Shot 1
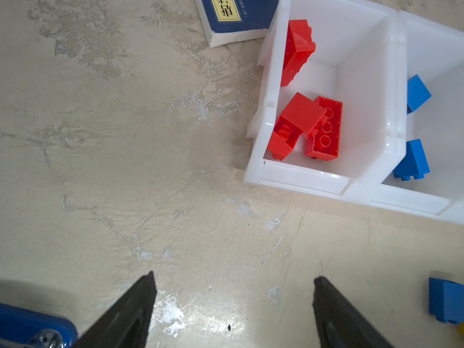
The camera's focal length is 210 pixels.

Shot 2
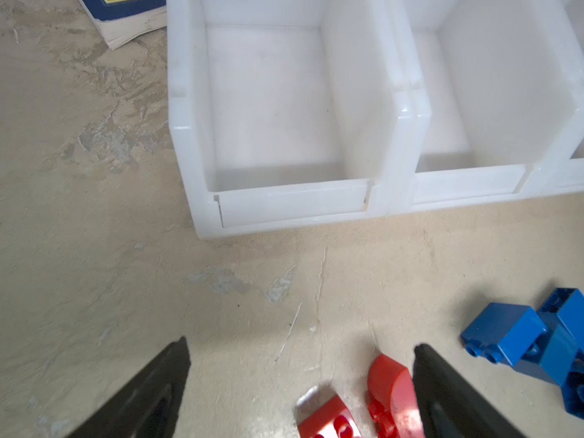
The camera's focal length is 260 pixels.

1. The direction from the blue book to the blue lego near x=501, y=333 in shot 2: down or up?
down
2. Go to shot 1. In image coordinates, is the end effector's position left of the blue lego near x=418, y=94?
Yep
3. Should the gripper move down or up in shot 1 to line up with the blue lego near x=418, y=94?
up
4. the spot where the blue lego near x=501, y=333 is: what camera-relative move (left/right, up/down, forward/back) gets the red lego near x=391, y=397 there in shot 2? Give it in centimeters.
8.1 to the right; 2.4 up; 2.4 forward
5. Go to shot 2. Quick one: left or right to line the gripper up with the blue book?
left
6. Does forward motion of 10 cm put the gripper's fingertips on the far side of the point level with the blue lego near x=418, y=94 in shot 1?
Nope
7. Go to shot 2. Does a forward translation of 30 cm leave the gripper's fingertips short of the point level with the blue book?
Nope
